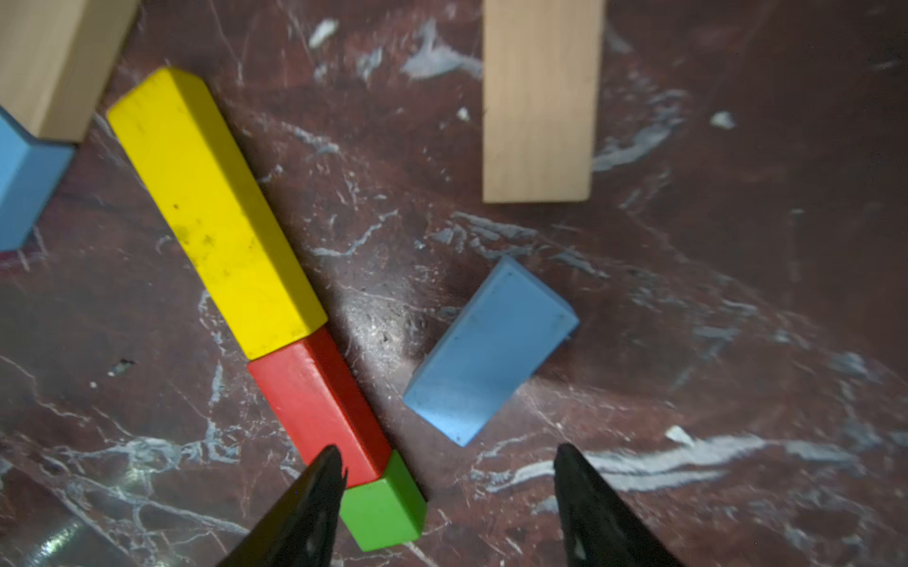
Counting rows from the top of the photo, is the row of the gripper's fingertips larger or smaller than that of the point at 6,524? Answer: Smaller.
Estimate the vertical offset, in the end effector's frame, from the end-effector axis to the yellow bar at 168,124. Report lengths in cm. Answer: 8.3 cm up.
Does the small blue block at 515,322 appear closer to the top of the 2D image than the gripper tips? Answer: Yes.
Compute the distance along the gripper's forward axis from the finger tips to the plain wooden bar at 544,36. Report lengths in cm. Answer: 3.6 cm.
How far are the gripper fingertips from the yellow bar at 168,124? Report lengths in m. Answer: 0.132 m.
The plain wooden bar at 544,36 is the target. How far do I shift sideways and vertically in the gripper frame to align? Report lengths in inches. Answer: 0.9 in to the right, 4.1 in up.
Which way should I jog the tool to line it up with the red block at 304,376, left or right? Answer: Left.
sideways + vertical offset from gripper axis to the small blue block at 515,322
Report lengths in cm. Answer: 2.1 cm to the right, 3.1 cm up.
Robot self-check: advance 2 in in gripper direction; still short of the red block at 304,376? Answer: No.
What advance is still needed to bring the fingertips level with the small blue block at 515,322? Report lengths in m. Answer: 0.023 m.
